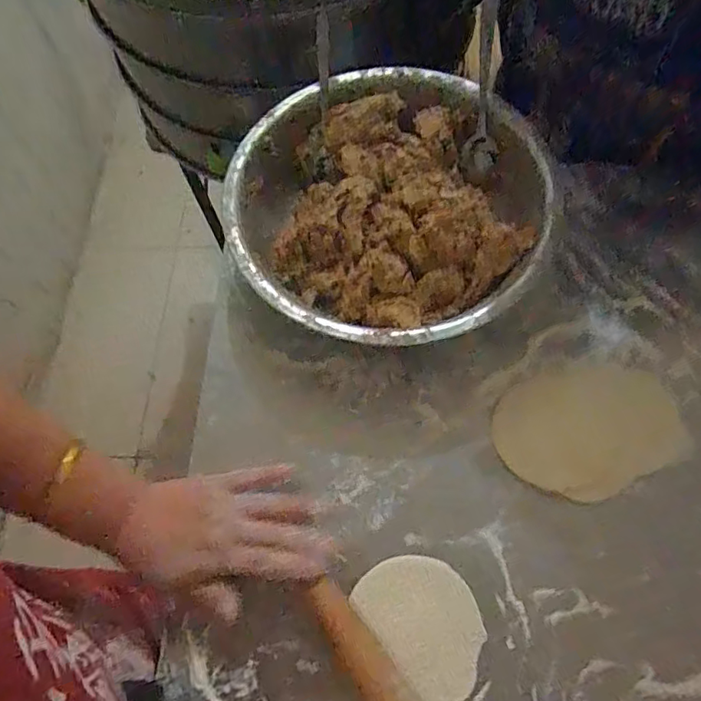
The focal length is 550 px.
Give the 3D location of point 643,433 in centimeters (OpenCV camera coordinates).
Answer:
(25.2, 7.2, 46.9)

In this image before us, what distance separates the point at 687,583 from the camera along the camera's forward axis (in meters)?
0.43

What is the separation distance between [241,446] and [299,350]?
0.10 meters

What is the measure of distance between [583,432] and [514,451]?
0.211ft

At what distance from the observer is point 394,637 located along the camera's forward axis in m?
0.41

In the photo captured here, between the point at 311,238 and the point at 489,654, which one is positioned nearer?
the point at 489,654

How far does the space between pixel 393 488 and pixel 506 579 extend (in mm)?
112

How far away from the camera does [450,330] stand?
1.418 feet

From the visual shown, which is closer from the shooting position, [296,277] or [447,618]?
[447,618]

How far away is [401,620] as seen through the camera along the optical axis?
0.41 m

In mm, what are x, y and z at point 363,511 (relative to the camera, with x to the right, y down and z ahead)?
(10, 133, 451)

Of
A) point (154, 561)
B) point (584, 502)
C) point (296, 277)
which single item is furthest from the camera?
point (296, 277)

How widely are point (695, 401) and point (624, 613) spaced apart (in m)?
0.19

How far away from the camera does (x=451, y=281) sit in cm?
48.2

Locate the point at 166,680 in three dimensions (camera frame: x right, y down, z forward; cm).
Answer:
(-13.7, 24.6, 40.7)

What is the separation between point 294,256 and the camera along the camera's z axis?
49.7 cm

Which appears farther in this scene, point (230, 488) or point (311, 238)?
point (311, 238)

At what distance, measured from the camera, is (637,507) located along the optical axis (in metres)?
0.45

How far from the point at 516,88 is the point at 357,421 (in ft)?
1.17

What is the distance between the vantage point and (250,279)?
464 mm

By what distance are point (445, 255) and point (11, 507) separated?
38.0 cm

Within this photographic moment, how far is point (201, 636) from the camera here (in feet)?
1.38

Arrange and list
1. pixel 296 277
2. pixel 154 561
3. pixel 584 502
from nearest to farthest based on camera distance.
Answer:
pixel 154 561
pixel 584 502
pixel 296 277
